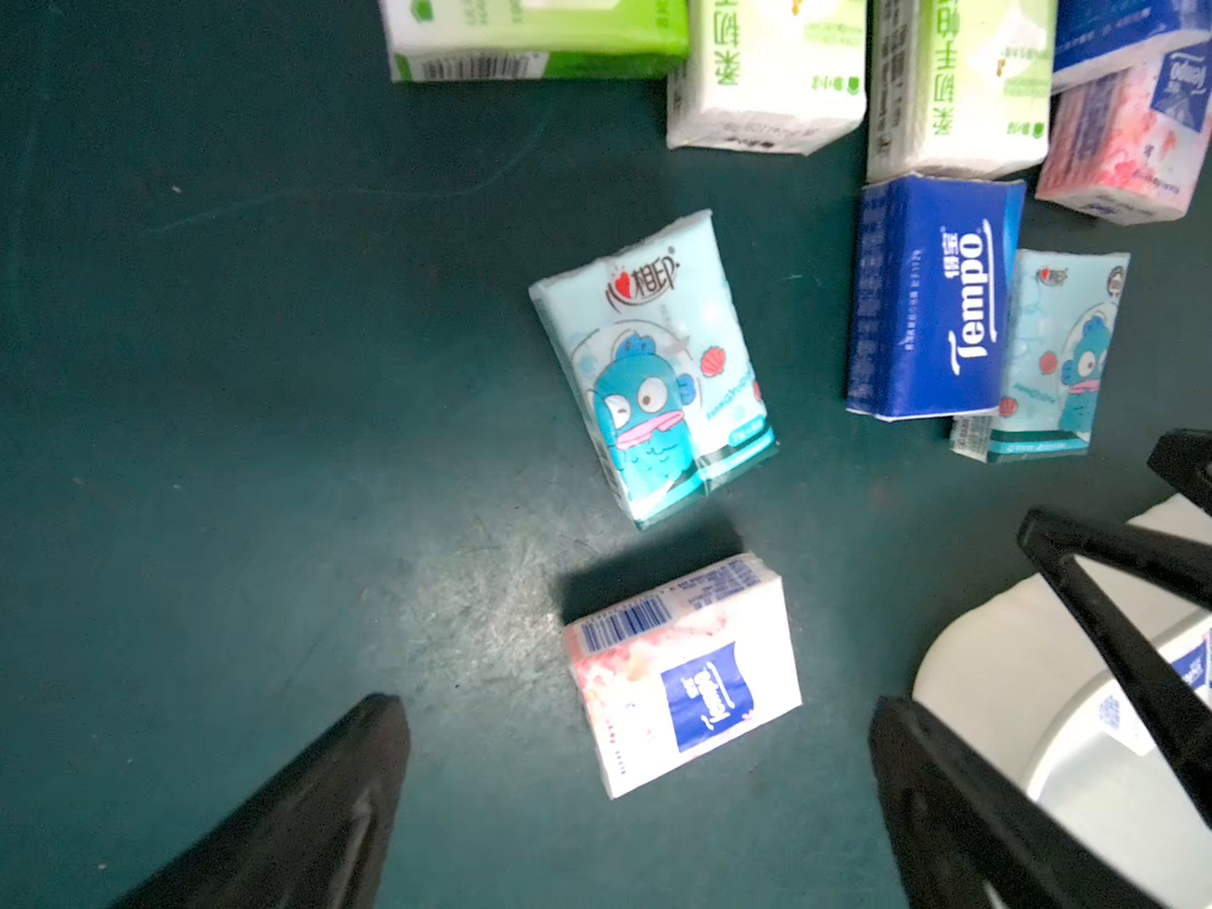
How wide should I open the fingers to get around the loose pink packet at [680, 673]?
2.8 inches
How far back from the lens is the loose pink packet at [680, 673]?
6.4 inches
